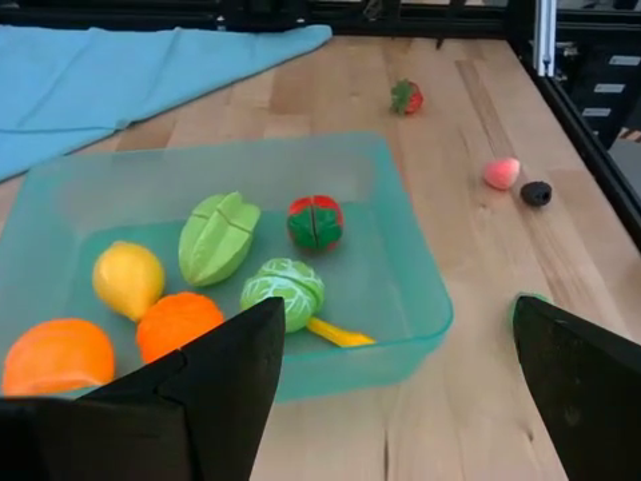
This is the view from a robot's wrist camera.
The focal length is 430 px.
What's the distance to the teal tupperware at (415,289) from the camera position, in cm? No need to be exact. 28 centimeters from the camera.
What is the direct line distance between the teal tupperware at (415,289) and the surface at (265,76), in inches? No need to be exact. Estimated: 14 inches.
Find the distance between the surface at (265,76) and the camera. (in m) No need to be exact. It's about 0.53 meters away.
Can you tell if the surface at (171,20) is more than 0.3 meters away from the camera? Yep.
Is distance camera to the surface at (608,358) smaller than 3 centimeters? Nope.
